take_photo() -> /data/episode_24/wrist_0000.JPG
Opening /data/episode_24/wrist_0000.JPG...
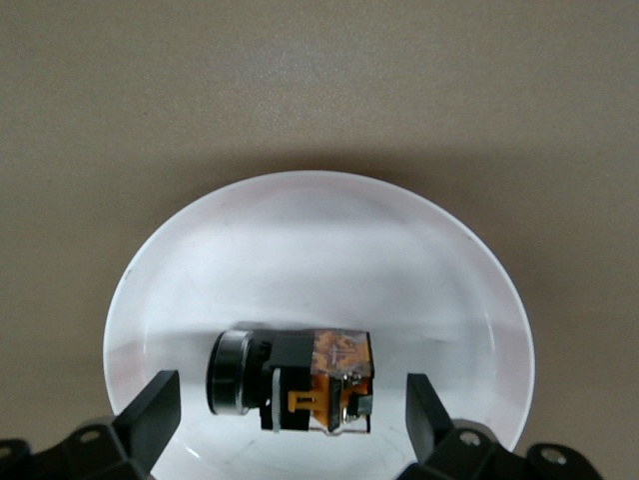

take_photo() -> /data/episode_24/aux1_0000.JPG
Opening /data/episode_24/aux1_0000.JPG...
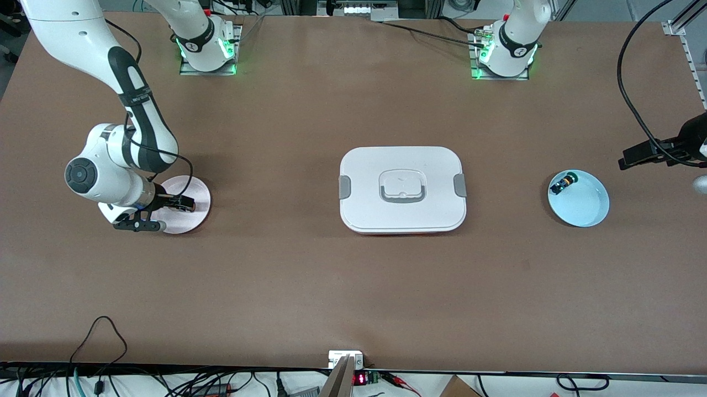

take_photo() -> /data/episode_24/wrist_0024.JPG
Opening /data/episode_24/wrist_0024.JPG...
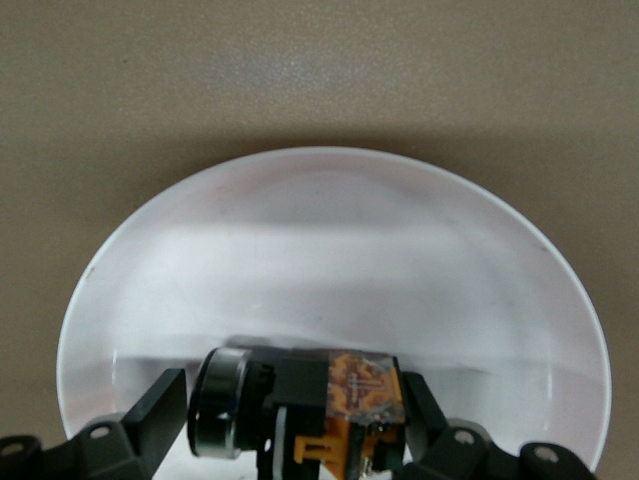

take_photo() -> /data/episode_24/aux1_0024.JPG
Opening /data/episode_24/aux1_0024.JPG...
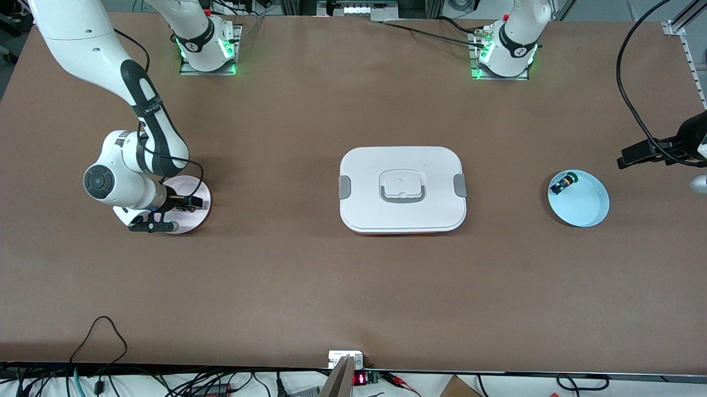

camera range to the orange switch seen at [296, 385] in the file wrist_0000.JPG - 14.9 centimetres
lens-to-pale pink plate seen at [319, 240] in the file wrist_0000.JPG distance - 16.7 centimetres
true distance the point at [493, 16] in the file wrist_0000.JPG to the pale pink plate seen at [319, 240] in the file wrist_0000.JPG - 10.9 centimetres
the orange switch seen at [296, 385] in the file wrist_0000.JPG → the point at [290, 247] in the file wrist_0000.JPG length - 5.7 centimetres
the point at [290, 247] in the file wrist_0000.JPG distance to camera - 16.8 centimetres
